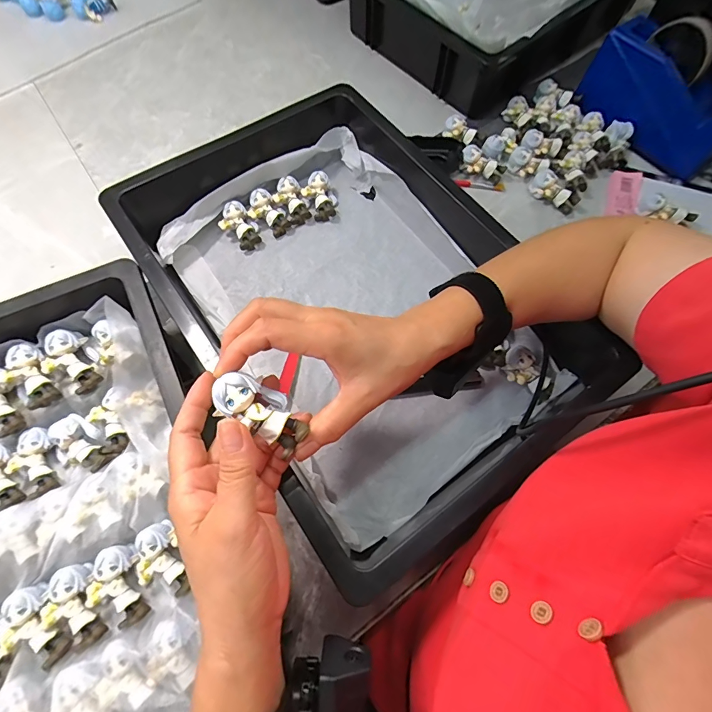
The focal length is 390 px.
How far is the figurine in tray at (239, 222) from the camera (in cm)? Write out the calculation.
Opposite edges: (223, 206), (260, 243)
Physical size ~ 6.1 cm
Size in pixels = sqrt((260 - 223)**2 + (243 - 206)**2) = 52 px
Distance = focal length * physical size / size in pixels = 390 * 6.1 / 52 = 45.8 cm
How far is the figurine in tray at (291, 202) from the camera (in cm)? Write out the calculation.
Opposite edges: (279, 179), (309, 219)
Physical size ~ 6.0 cm
Size in pixels = sqrt((309 - 279)**2 + (219 - 179)**2) = 50 px
Distance = focal length * physical size / size in pixels = 390 * 6.0 / 50 = 46.8 cm
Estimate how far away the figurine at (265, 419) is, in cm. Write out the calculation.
Opposite edges: (213, 383), (305, 437)
Physical size ~ 6.5 cm
Size in pixels = sqrt((305 - 213)**2 + (437 - 383)**2) = 107 px
Distance = focal length * physical size / size in pixels = 390 * 6.5 / 107 = 23.7 cm
